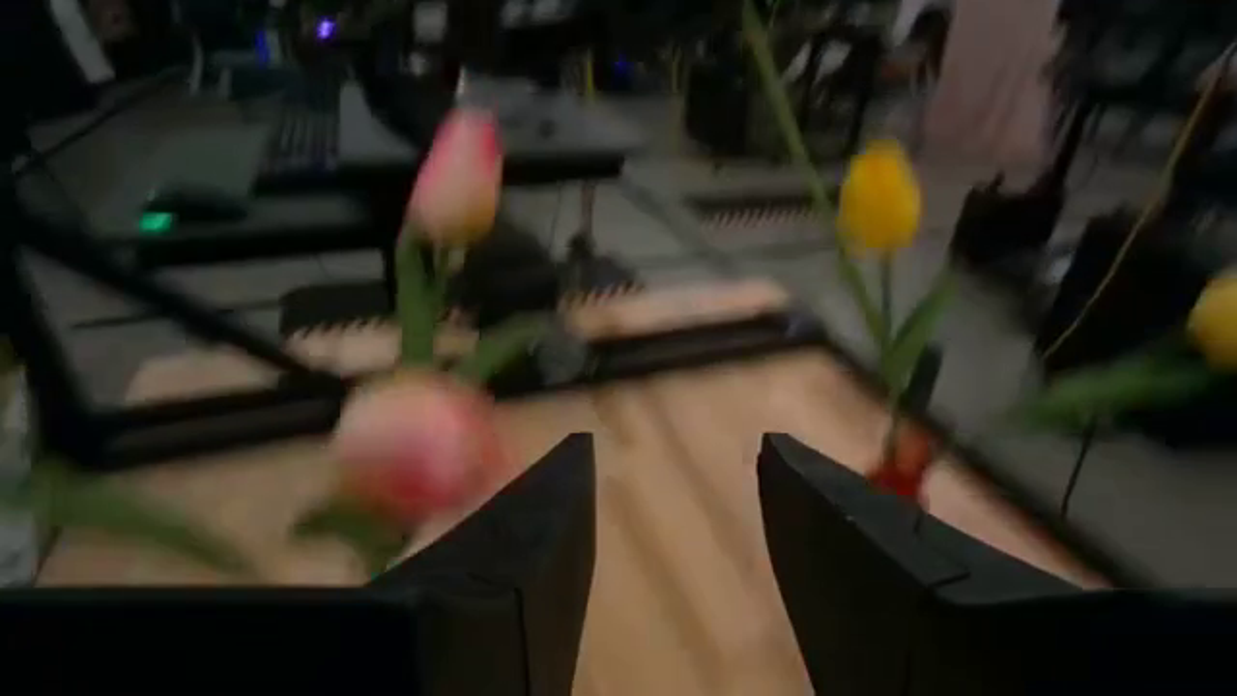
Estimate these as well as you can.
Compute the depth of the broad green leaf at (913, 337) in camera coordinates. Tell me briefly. I'd estimate 335 mm.
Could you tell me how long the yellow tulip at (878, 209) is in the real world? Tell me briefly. It comes to about 50 mm.
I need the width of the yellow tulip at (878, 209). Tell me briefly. Roughly 34 mm.
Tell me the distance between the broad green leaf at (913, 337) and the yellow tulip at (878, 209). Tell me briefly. The distance is about 87 mm.
